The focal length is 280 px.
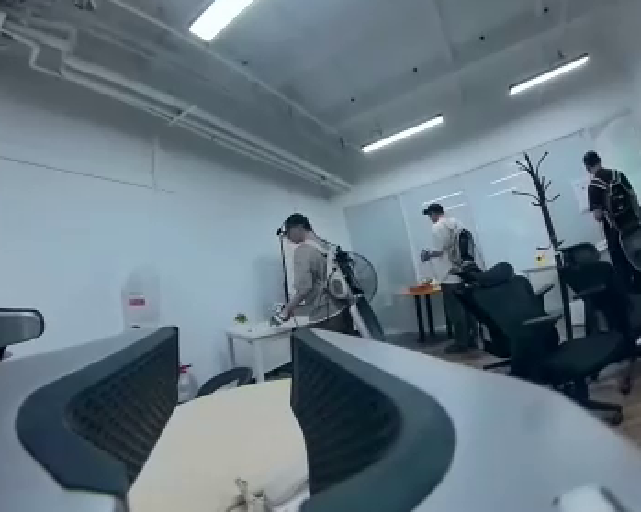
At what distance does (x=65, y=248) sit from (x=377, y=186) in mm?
4852

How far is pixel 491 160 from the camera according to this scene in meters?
4.23

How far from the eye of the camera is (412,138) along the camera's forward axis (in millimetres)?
4804

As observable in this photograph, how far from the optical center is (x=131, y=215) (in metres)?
2.05

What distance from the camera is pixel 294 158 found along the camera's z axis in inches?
138.43

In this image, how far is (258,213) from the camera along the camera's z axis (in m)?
3.54

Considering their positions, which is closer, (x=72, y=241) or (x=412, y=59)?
(x=72, y=241)

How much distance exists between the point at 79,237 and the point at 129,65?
6.015 ft

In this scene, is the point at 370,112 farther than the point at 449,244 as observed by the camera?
Yes

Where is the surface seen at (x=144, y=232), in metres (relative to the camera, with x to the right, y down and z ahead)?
(-1.557, -0.165, 2.149)

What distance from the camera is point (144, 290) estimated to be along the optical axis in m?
1.88

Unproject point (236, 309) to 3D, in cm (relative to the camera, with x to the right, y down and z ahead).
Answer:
(-90.2, 61.0, 300.0)

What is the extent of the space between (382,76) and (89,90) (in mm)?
3844

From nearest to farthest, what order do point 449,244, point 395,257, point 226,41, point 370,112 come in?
1. point 226,41
2. point 449,244
3. point 370,112
4. point 395,257

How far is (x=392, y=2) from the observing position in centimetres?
234.0

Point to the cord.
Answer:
[241, 507]

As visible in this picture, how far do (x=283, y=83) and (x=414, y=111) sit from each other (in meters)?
2.42

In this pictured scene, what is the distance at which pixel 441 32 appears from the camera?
2.87 metres
